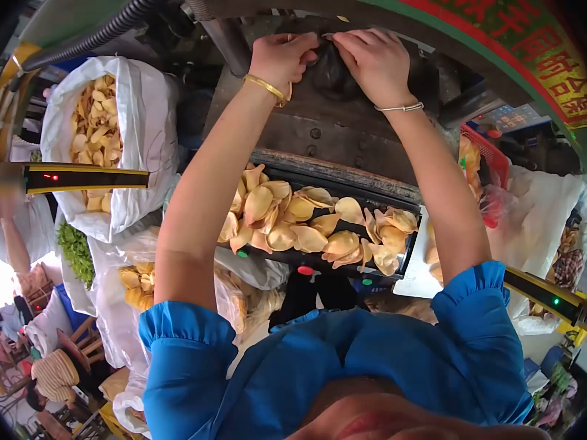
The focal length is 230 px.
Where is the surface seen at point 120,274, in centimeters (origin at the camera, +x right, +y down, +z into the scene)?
(-65.7, 20.3, 65.8)

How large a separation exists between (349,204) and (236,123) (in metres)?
0.349

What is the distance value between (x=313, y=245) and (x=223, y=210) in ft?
0.935

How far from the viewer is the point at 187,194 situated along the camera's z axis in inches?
8.89

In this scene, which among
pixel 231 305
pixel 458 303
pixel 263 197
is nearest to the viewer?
pixel 458 303

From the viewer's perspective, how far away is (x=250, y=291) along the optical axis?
743 mm

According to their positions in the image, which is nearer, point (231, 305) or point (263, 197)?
point (263, 197)

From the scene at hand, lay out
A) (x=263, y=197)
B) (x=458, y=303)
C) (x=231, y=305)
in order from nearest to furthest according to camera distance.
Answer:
(x=458, y=303) < (x=263, y=197) < (x=231, y=305)

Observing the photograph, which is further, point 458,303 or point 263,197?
point 263,197

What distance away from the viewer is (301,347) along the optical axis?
0.201 m

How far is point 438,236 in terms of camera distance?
278mm

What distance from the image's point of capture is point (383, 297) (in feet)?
3.022

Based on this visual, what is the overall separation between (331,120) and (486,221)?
0.547m

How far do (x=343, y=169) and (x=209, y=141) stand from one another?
0.269 m

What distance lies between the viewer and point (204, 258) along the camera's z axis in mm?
241

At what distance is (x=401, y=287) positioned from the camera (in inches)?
22.05

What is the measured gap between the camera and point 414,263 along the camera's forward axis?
0.564m

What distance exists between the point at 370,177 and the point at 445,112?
0.722 feet

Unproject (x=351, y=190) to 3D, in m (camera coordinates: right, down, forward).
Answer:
(0.128, -0.065, 0.490)

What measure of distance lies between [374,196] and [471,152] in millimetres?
325

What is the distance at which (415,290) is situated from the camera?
565 mm

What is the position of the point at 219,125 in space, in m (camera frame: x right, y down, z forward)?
(-0.081, -0.104, 0.225)
